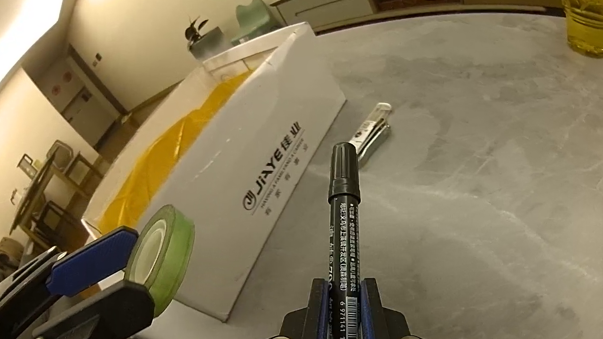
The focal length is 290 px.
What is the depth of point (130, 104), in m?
3.846
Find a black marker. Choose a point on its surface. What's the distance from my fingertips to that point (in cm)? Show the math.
Where the fingertips would meet: at (342, 292), depth ~ 12.9 cm
Black marker: at (343, 202), depth ~ 13.7 cm
Ahead = object depth - fingertip depth = 13.7 - 12.9 = 0.8 cm
Right of the fingertips ~ 0.0 cm
Down from the fingertips ~ -4.1 cm
Total distance = sqrt(ahead**2 + right**2 + down**2) = sqrt(0.8**2 + 0.0**2 + (-4.1)**2) = 4.2 cm
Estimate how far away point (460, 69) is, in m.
0.314
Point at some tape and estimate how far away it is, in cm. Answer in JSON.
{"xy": [168, 249], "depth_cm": 8.8}
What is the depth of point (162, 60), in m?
2.666
